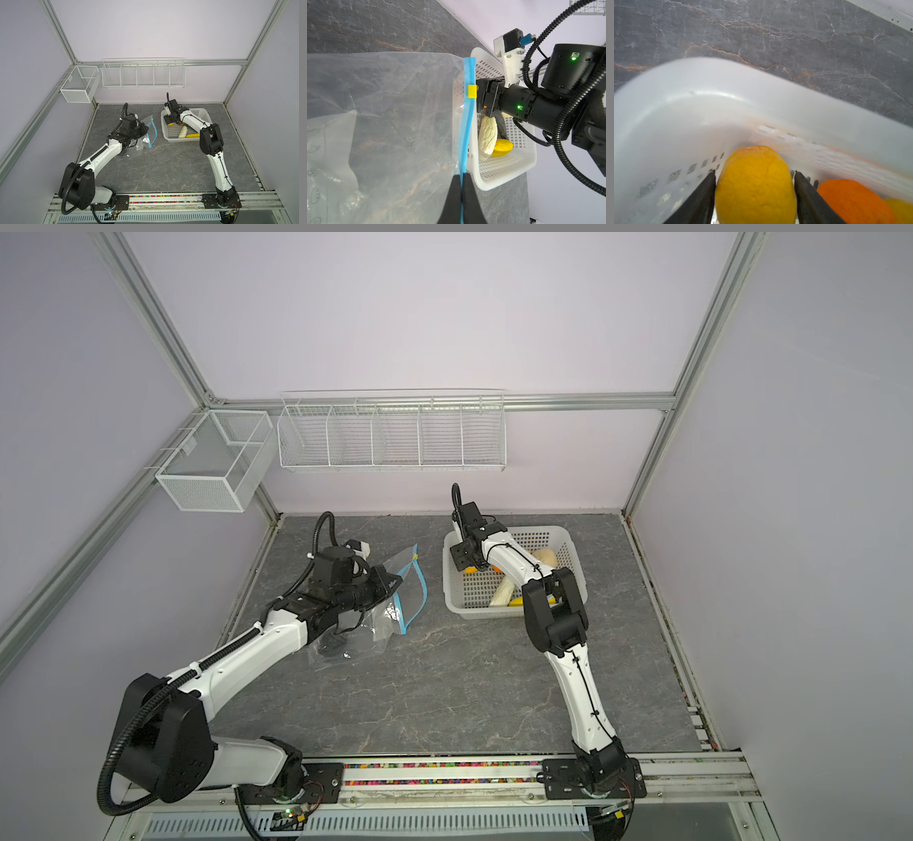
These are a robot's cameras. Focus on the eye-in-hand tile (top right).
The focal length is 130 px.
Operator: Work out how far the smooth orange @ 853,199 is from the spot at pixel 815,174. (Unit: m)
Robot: 0.042 meters or so.
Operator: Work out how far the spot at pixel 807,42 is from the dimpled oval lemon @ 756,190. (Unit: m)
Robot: 0.159 meters or so.
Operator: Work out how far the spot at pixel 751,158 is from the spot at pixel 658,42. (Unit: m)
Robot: 0.164 meters or so.
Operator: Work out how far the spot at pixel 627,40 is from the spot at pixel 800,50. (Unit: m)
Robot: 0.204 meters or so.
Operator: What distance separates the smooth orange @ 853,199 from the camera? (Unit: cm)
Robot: Somewhere near 10.9 centimeters.
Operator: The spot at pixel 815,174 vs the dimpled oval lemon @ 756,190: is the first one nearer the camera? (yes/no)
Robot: No
